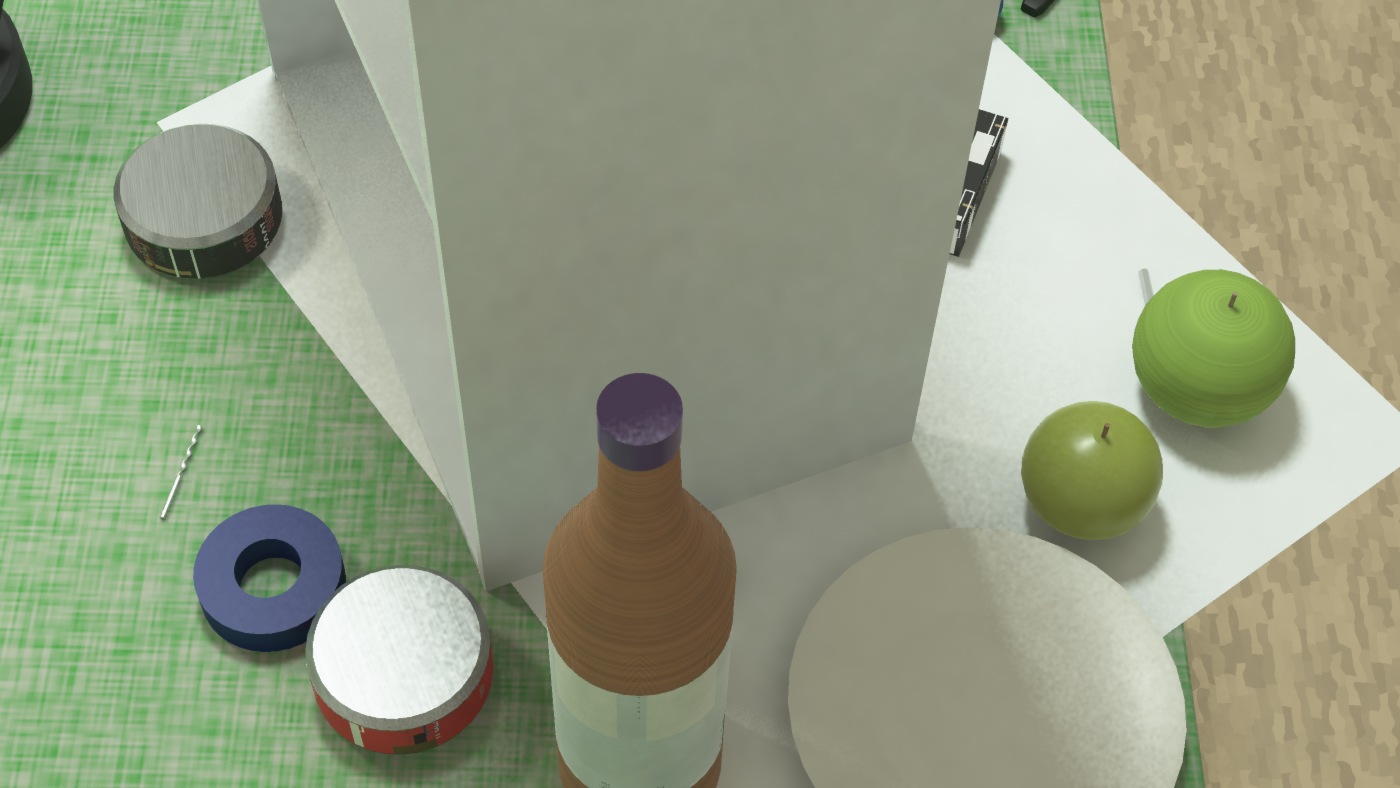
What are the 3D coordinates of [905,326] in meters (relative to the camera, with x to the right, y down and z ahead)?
(0.096, -0.031, 0.988)

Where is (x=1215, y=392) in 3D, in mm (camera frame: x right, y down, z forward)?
(254, -1, 1042)

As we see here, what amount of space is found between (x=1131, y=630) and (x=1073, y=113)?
0.336 metres

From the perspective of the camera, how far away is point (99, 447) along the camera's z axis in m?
1.071

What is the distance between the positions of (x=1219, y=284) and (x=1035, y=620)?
19.2 centimetres

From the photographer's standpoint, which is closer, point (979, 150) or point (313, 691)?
point (313, 691)

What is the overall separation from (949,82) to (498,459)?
0.260 m

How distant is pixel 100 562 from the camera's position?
103.5 cm

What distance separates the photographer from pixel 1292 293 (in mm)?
2258

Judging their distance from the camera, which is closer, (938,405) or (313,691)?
(313,691)

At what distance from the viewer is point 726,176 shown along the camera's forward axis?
83.6 cm

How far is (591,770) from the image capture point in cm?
91.6

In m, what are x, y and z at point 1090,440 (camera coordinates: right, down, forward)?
(0.187, 0.022, 1.012)

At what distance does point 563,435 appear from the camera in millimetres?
943

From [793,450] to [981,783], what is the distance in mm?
185

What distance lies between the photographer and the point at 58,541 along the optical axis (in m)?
1.041

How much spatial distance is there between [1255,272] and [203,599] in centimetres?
153.4

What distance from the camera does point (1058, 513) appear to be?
3.347 feet

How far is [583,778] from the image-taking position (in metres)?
0.930

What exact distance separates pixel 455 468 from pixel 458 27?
38.9 cm
